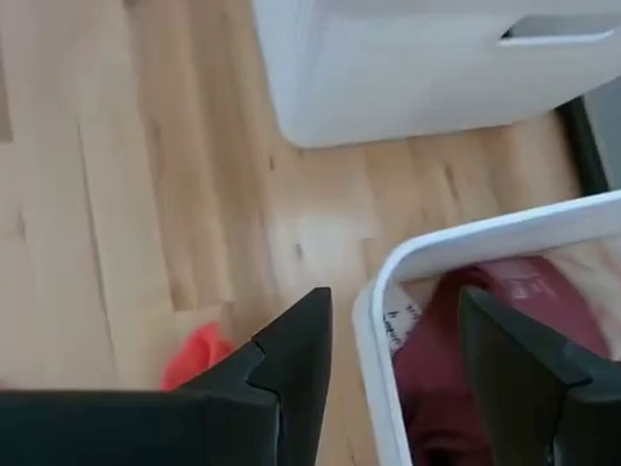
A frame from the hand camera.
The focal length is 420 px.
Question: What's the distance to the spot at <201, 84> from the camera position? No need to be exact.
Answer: 0.36 metres

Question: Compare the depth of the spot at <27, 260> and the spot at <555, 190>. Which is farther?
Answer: the spot at <555, 190>

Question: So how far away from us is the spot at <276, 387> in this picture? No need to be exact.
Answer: 0.06 metres

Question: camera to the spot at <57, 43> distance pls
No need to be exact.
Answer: 0.34 metres

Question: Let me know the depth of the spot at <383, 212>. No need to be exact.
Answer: 0.36 metres

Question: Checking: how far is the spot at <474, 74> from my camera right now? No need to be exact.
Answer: 0.25 metres

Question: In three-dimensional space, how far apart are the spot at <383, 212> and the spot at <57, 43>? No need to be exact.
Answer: 0.29 metres

